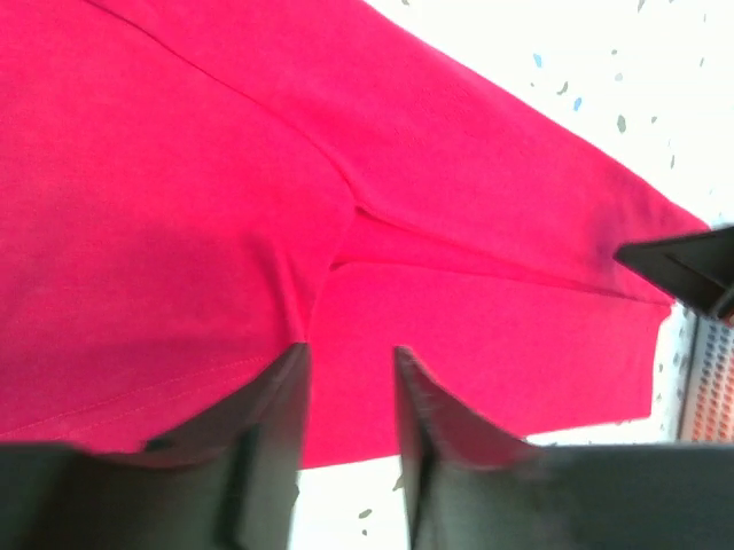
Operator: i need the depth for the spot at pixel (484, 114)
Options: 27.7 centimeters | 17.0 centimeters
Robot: 27.7 centimeters
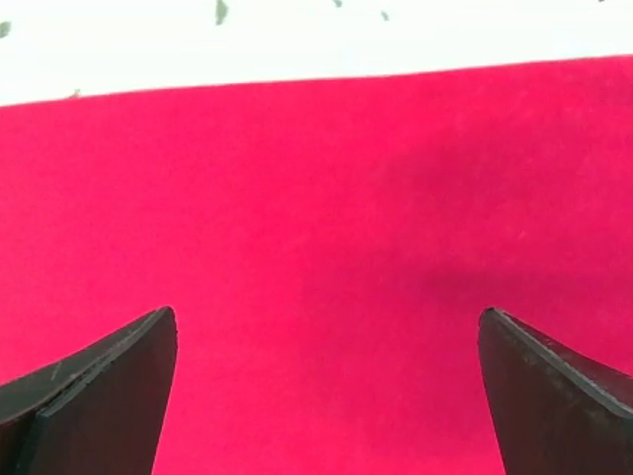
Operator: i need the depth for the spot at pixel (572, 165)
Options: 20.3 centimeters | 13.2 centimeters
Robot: 20.3 centimeters
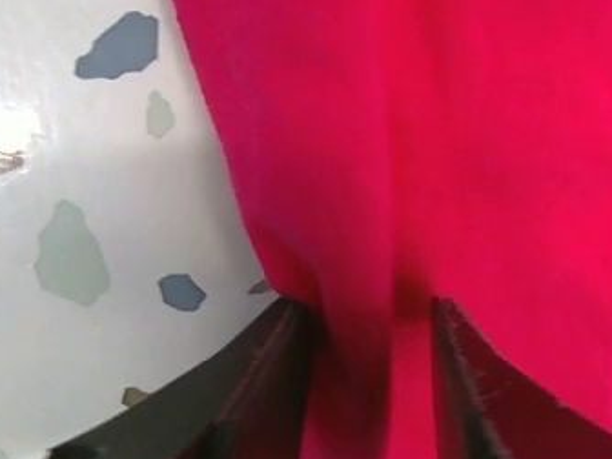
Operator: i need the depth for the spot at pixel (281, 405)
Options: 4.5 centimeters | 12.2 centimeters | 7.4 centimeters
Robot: 12.2 centimeters
